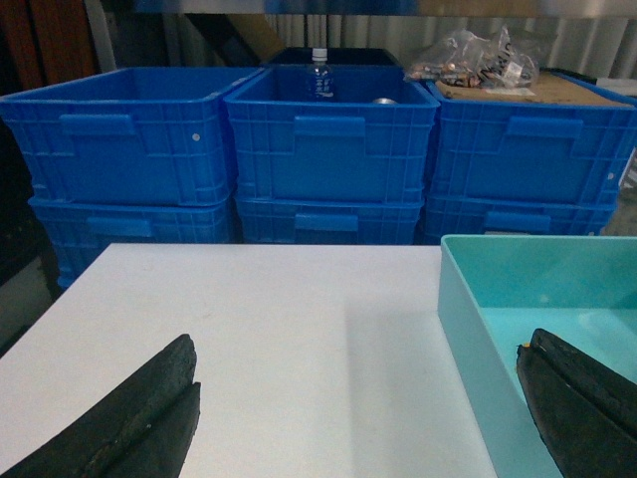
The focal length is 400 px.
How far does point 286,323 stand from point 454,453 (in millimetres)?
227

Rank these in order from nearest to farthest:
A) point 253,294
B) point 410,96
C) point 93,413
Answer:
point 93,413 → point 253,294 → point 410,96

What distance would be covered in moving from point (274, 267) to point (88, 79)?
1.670 feet

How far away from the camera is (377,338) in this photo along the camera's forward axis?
1.491 feet

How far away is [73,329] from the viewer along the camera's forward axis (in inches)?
18.45

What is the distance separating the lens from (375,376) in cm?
40.6

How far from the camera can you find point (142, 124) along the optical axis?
1.827ft

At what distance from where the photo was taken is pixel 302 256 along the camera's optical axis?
1.988 feet

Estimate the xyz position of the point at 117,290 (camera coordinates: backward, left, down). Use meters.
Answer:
(-0.532, 0.278, 0.054)

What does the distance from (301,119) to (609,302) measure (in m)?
0.46

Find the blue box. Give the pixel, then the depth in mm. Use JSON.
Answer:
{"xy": [468, 299], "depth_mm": 360}

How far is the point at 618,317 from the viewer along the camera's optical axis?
481mm

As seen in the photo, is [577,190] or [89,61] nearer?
[577,190]

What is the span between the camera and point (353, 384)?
0.40m

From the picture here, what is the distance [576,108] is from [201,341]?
61.1 centimetres

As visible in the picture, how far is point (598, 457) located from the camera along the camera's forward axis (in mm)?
80

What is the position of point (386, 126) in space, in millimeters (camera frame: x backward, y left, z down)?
(-588, -86, -180)
